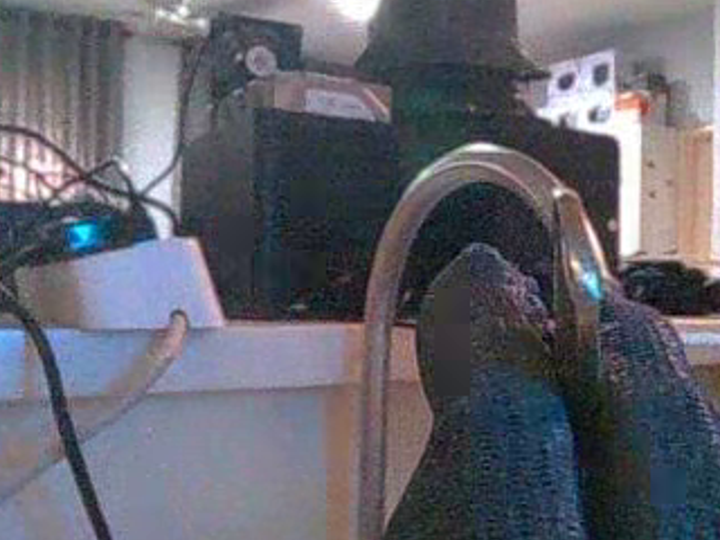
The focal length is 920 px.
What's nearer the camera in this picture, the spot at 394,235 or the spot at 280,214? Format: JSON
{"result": "spot at 394,235"}

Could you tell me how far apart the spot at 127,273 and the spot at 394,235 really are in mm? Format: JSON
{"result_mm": 135}

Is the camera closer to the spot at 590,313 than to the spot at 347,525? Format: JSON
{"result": true}

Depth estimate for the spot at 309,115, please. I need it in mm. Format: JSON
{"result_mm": 639}

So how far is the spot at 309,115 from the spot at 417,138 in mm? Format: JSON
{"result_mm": 99}

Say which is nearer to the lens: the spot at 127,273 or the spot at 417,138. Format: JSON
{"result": "spot at 127,273"}

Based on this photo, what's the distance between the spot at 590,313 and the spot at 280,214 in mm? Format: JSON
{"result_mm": 553}

